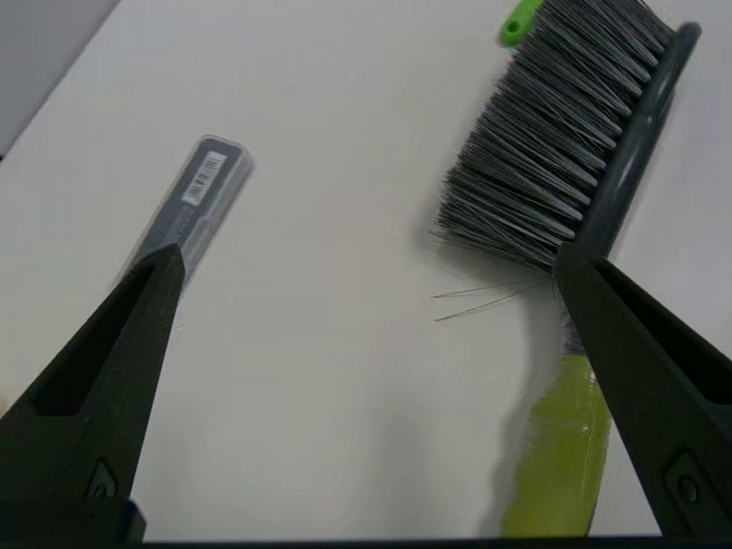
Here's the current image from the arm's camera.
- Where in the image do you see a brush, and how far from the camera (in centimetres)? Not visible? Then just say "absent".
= (575, 153), 21.9 centimeters
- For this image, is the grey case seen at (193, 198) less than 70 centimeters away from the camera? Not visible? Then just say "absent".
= Yes
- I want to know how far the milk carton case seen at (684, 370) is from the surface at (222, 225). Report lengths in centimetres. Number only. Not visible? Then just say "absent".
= absent
